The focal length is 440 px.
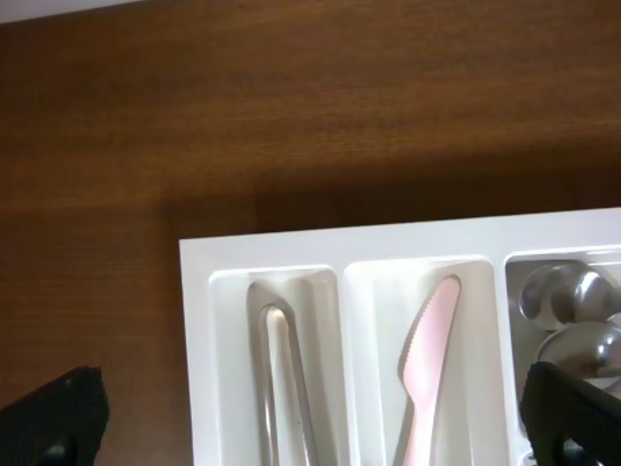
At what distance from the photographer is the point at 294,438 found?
0.955ft

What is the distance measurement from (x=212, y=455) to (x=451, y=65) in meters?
0.280

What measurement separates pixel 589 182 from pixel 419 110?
11.2cm

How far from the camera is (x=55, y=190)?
1.106ft

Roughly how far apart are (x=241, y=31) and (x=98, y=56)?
0.372 feet

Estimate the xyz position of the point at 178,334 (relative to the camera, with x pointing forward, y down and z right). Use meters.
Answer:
(0.313, 0.072, -0.093)

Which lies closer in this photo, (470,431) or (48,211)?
(470,431)

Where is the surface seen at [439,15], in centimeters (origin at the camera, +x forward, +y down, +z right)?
(28.7, -14.3, 8.5)

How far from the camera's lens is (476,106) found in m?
0.276

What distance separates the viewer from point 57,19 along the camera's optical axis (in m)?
0.341

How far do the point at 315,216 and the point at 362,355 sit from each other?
0.094m

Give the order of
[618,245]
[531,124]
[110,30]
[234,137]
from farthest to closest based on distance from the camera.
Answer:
[110,30] → [234,137] → [531,124] → [618,245]

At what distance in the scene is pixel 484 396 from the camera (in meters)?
0.262

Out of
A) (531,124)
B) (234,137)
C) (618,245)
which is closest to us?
(618,245)

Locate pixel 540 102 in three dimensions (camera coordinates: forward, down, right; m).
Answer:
(0.269, -0.081, 0.142)

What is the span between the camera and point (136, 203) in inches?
12.73

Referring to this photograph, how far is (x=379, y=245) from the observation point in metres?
0.238

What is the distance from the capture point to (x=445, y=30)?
28.5 cm

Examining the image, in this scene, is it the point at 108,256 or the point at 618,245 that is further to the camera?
the point at 108,256

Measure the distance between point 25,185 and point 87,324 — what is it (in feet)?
0.391

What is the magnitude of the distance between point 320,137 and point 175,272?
13.8cm

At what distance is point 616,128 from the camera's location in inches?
10.27

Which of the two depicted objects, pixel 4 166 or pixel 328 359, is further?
pixel 4 166
